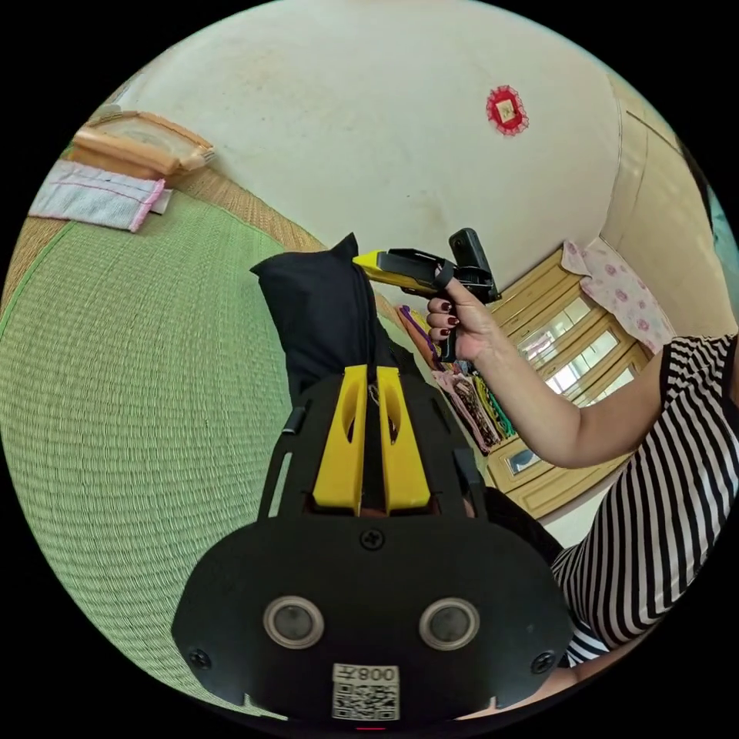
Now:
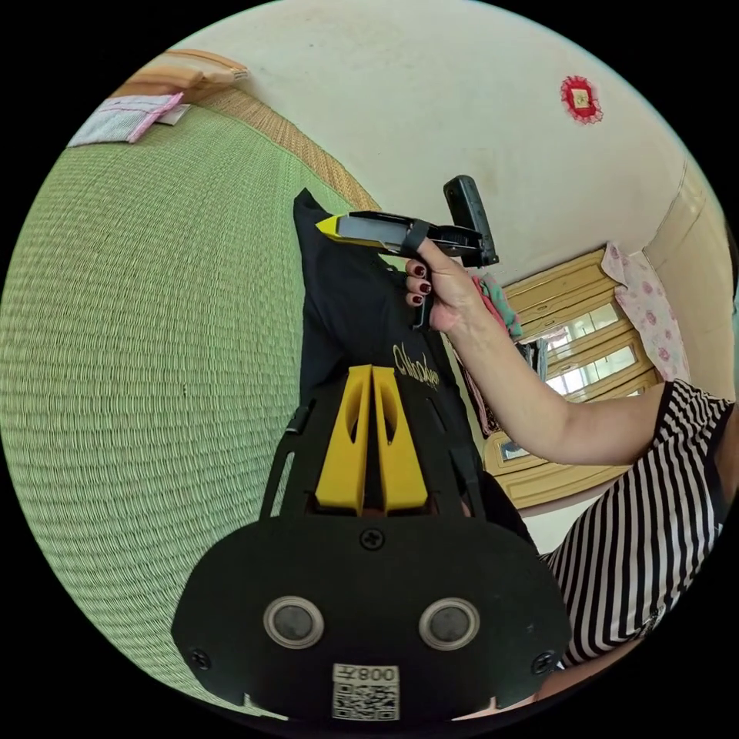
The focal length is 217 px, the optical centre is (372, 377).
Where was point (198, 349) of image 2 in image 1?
[213, 396]
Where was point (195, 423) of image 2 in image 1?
[216, 444]
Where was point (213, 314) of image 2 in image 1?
[219, 372]
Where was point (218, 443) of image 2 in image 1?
[232, 457]
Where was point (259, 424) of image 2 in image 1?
[260, 446]
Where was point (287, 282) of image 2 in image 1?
[270, 345]
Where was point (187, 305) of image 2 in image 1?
[202, 367]
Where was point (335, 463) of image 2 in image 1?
moved
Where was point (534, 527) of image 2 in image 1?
[559, 531]
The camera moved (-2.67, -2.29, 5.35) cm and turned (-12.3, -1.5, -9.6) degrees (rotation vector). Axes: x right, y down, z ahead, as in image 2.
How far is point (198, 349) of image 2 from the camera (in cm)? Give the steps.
Match in image 1: (213, 396)
Lens distortion: too large to triangulate
Estimated depth ≈ 9.9 cm
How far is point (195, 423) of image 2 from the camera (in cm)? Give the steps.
Match in image 1: (216, 444)
Lens distortion: too large to triangulate
Estimated depth ≈ 8.7 cm
